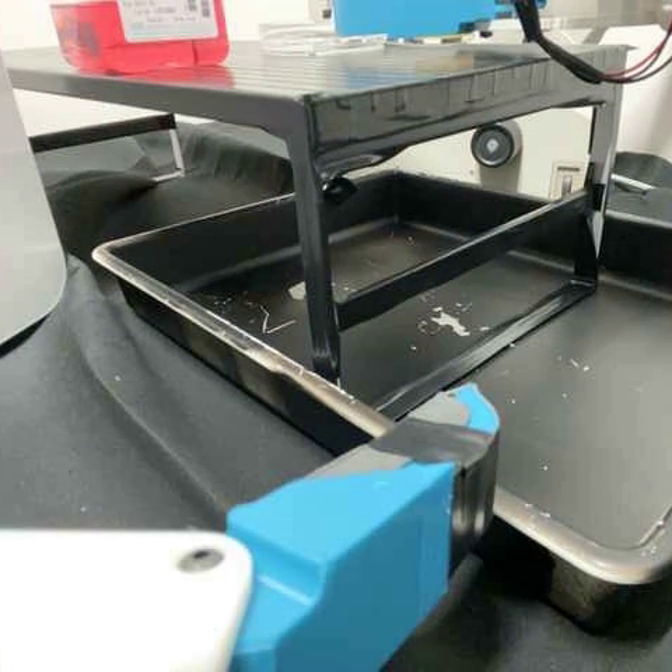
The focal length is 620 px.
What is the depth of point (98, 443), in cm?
30.3
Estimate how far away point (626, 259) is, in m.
0.437
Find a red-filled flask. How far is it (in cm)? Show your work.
Position in the image: (108, 35)
Opposite edges: (59, 37), (227, 37)
Size in the image = 227 − 59 = 168 px
Physical size ≈ 8.9 cm
Distance from the camera = focal length × physical size ÷ size in the image = 620 × 8.9 ÷ 168 = 32.8 cm
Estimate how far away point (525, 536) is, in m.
0.191
